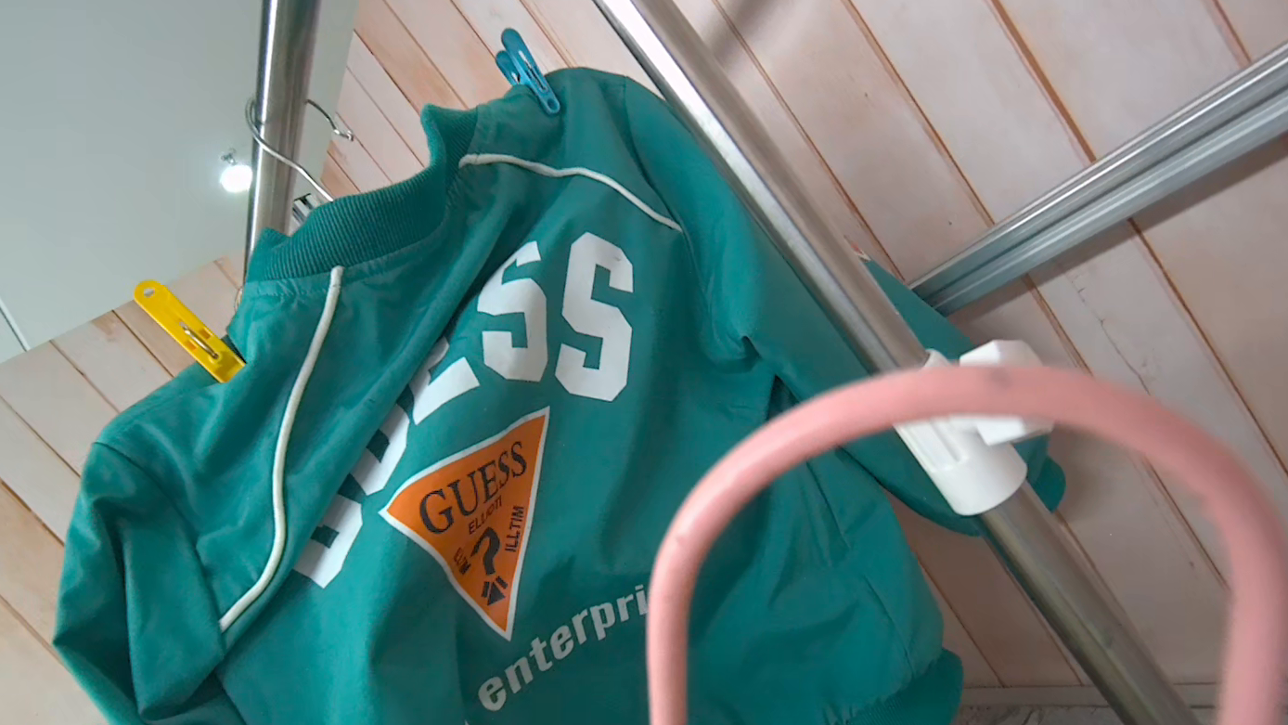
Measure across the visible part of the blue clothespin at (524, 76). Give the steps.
Physical size ~ 5.1 cm
Endpoints: (501, 37), (546, 113)
Size in pixels = sqrt((546 - 501)**2 + (113 - 37)**2) = 88 px
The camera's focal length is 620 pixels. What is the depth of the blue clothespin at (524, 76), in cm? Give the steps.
Distance = focal length * physical size / size in pixels = 620 * 5.1 / 88 = 35.9 cm
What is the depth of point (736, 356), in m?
0.350
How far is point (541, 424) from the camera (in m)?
0.304
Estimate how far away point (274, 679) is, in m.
0.260
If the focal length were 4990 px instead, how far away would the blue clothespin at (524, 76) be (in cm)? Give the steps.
Distance = focal length * physical size / size in pixels = 4990 * 5.1 / 88 = 289.2 cm
